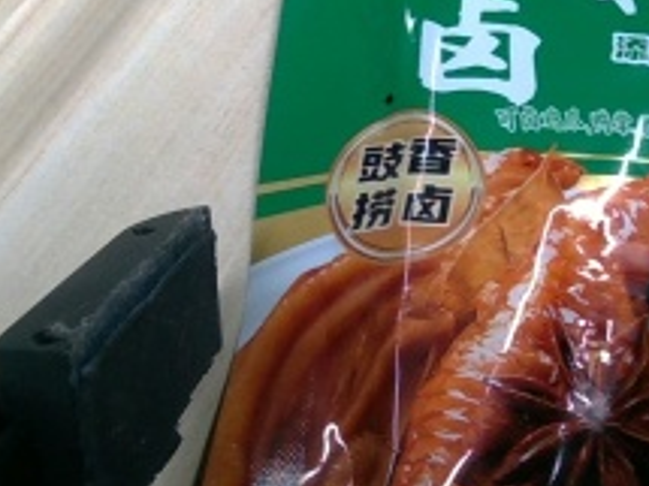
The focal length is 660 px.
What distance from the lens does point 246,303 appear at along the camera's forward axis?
0.095 meters

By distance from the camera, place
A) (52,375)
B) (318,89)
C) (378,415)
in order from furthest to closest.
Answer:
(318,89) > (378,415) > (52,375)

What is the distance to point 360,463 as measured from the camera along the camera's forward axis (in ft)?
0.301

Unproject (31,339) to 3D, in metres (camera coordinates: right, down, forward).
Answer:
(-0.027, 0.009, 0.068)

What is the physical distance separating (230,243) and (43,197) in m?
0.033

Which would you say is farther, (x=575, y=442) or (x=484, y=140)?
(x=484, y=140)

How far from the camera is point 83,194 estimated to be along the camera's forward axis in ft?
0.389

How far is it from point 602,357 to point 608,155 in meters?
0.032

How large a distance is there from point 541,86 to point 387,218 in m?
0.035

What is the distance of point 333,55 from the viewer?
0.120 m

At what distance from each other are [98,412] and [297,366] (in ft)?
0.112

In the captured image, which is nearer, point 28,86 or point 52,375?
point 52,375

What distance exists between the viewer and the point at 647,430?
87 millimetres

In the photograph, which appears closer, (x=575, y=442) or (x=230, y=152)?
(x=575, y=442)

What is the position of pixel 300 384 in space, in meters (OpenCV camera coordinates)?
(-0.003, 0.020, 0.097)

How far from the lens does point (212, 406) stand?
9.1cm

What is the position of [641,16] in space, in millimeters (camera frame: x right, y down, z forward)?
(57, -41, 109)

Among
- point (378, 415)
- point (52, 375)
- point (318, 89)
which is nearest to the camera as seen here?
point (52, 375)

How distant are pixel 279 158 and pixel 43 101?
4.5 cm

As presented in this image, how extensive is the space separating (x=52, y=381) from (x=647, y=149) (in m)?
0.088

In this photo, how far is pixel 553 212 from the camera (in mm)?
96

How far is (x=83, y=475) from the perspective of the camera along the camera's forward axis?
0.069m

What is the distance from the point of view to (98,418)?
0.069m
